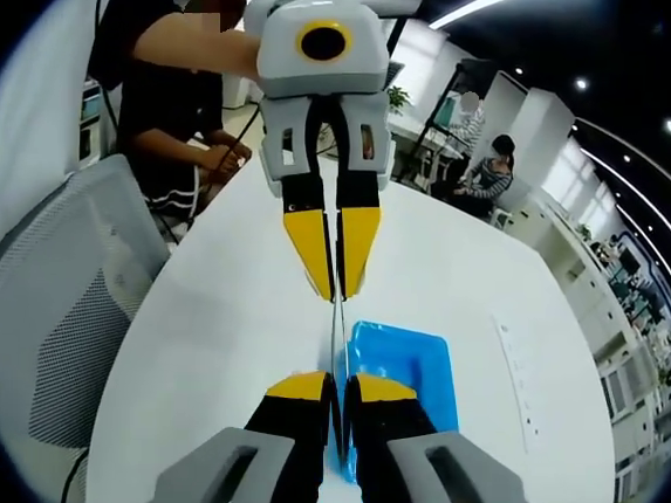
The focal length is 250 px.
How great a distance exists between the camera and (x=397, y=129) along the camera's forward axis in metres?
1.87

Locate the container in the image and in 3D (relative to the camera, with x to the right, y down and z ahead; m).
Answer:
[398,369], at (0.078, 0.146, 0.277)

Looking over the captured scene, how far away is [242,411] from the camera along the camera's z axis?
19.0cm

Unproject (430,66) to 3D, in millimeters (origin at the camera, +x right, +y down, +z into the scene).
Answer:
(1560, -3172, 3090)

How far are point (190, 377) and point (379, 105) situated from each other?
0.28 metres

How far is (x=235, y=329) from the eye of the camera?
253 mm

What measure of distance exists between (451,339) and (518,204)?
2.20m

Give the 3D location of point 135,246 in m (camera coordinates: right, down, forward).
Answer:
(-0.258, -0.010, 0.242)

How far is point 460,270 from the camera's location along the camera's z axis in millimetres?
491

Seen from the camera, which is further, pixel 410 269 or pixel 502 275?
pixel 502 275

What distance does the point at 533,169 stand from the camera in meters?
2.96

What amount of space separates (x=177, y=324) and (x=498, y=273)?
69.1 centimetres

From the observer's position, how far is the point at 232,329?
252 millimetres

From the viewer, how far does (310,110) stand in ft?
0.45

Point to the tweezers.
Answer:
[333, 339]

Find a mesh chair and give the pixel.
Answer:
[61,316]

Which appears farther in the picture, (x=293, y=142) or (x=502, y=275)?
(x=502, y=275)

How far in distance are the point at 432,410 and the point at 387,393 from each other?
0.685ft

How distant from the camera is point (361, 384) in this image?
9.3 cm

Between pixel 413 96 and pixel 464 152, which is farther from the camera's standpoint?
pixel 413 96
